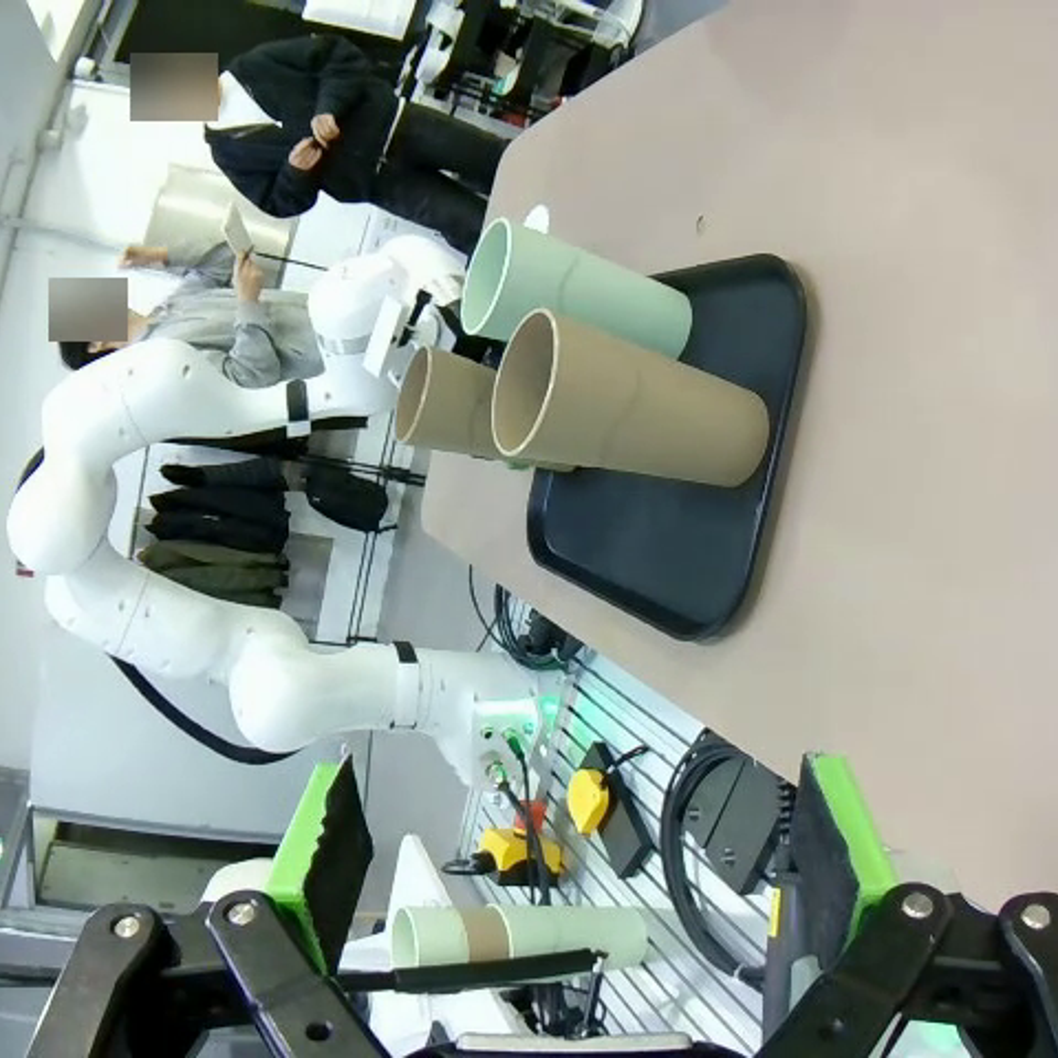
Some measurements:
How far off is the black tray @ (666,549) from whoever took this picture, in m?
Estimated at 0.579 m.
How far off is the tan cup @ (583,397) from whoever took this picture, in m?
Estimated at 0.422 m.
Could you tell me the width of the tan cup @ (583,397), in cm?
7.3 cm
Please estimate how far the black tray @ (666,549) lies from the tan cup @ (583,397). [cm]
The distance is about 18.8 cm.
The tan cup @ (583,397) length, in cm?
around 17.1 cm
